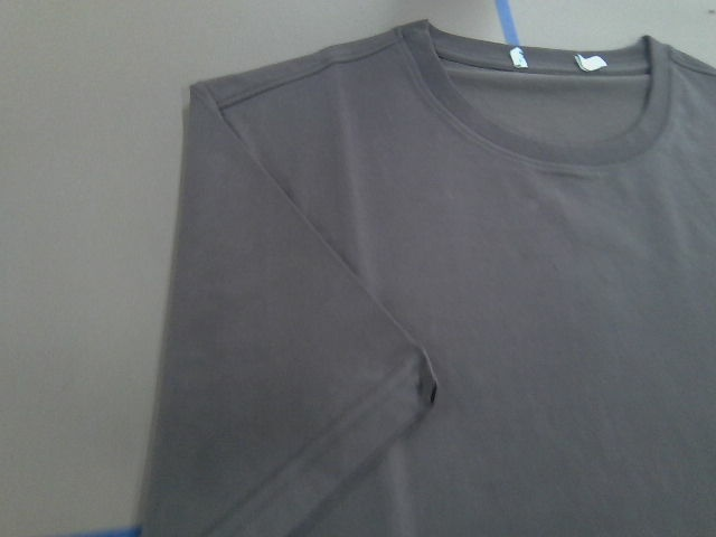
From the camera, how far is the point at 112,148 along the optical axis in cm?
27.2

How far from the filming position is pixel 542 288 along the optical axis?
28.5cm

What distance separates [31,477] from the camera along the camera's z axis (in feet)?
0.69

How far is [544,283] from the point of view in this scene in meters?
0.29

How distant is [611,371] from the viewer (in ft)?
0.90

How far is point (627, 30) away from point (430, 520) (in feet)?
1.20

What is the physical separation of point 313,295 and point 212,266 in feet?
0.17

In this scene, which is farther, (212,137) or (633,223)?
(633,223)

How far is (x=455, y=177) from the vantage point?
0.998 feet

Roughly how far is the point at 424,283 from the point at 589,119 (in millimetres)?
171

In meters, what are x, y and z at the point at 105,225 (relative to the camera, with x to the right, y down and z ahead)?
(-0.124, -0.023, 0.256)

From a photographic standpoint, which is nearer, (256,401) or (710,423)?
(256,401)

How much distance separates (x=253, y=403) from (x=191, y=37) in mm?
218

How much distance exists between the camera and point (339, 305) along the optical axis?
0.855ft

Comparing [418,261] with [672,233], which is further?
[672,233]

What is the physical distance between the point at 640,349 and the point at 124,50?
0.33 meters

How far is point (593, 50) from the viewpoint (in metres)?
0.37

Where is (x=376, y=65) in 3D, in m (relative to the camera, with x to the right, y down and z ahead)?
(0.011, -0.129, 0.326)

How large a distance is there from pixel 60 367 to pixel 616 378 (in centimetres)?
27.0

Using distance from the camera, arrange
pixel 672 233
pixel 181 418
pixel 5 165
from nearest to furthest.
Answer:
pixel 181 418 < pixel 5 165 < pixel 672 233

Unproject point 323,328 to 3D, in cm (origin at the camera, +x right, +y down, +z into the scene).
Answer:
(-1.7, 2.8, 25.5)

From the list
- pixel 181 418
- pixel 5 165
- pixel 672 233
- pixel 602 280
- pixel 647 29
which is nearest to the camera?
pixel 181 418

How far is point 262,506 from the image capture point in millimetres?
220
